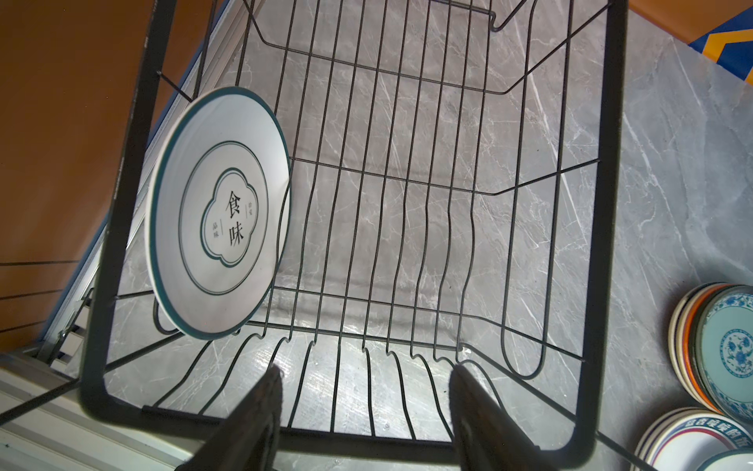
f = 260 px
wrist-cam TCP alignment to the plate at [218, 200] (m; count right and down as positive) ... [-0.11, -0.02]
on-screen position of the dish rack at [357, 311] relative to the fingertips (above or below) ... above
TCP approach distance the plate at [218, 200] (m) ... 0.13
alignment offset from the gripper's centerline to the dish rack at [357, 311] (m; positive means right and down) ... [-0.01, 0.13]
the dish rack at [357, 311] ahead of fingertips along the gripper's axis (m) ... 0.17
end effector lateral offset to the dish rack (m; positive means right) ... -0.01
